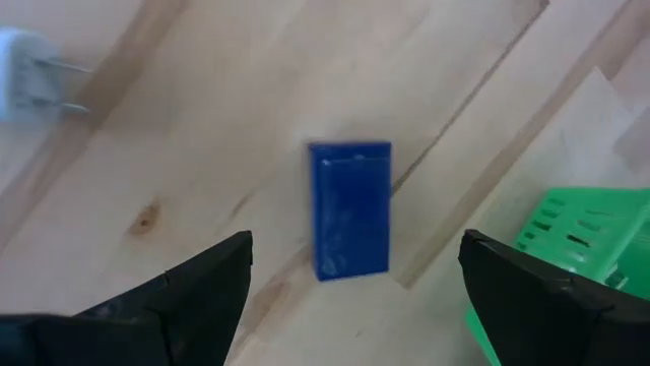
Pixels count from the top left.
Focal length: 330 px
Question: Estimate the distance between the fingertips and the blue block. Use a full sentence.
Answer: The gap from the gripper tips to the blue block is around 1.3 inches.

